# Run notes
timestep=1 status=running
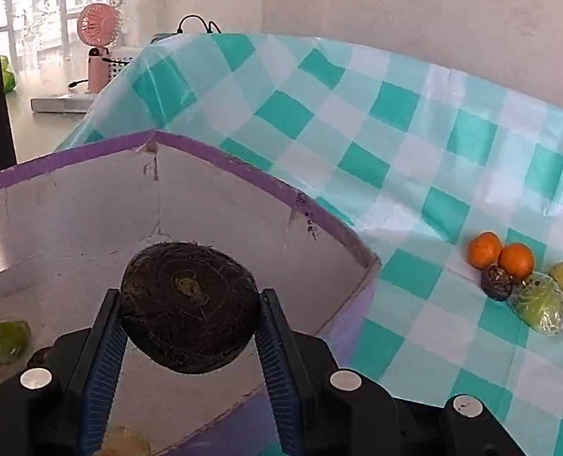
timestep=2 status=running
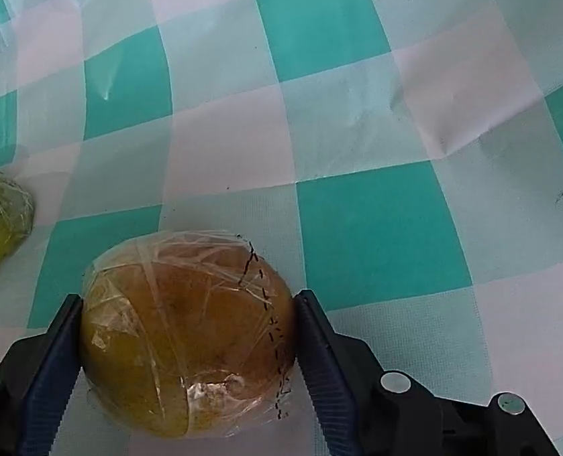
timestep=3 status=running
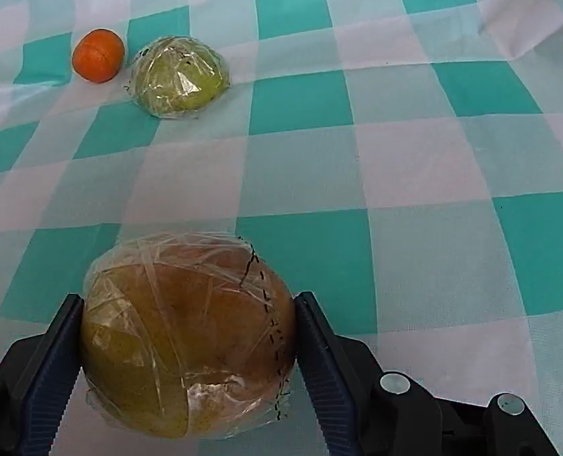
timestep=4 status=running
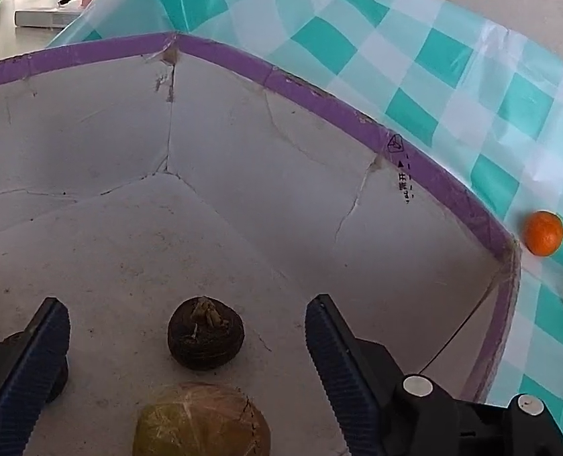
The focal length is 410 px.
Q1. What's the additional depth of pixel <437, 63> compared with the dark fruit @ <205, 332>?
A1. 23.5 cm

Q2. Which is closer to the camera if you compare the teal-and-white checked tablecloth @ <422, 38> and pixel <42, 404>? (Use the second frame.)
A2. pixel <42, 404>

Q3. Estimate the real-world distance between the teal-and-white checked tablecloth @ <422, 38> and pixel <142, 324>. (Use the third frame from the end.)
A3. 16.7 cm

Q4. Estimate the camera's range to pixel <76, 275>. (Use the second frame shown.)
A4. 15.6 cm

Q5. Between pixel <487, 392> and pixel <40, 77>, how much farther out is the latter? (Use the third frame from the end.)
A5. 11.7 cm

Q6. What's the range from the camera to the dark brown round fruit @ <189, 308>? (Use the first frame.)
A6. 10.7 cm

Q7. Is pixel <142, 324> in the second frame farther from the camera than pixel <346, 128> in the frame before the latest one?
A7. no

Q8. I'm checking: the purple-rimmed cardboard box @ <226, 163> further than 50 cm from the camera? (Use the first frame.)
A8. no

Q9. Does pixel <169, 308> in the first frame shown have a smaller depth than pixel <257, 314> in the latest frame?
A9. yes

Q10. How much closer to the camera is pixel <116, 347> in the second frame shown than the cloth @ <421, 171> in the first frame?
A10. 41.1 cm

